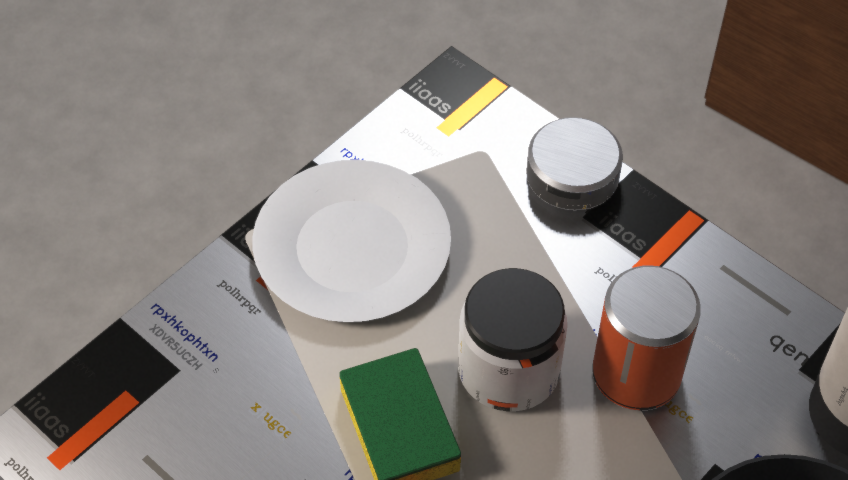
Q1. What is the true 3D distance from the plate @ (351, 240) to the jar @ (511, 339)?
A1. It comes to 0.22 m.

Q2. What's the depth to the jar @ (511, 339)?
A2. The depth is 1.15 m.

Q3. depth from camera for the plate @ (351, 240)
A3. Approximately 1.32 m.

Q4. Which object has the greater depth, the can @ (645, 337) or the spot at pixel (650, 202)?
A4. That's the spot at pixel (650, 202).

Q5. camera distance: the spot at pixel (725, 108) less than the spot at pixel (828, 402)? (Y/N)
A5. N

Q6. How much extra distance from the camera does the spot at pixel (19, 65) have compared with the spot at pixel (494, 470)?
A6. 1.44 m behind.

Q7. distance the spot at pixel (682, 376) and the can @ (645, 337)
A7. approx 0.10 m

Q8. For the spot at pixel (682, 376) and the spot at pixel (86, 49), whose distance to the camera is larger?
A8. The spot at pixel (86, 49) is deeper.

